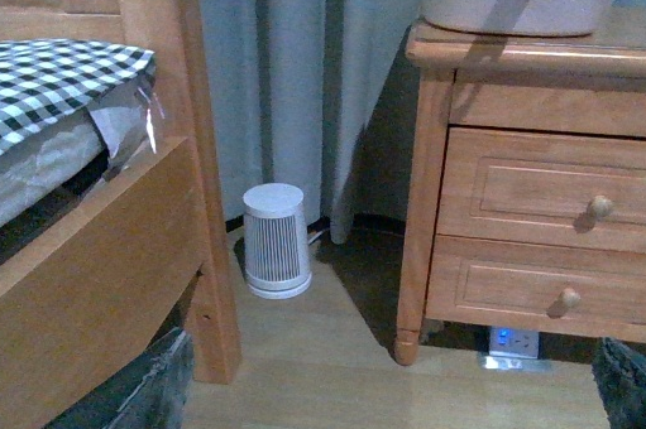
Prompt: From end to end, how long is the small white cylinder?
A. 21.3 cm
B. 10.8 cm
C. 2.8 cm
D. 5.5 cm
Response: A

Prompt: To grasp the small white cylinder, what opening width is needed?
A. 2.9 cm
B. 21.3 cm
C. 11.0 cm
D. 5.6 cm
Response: C

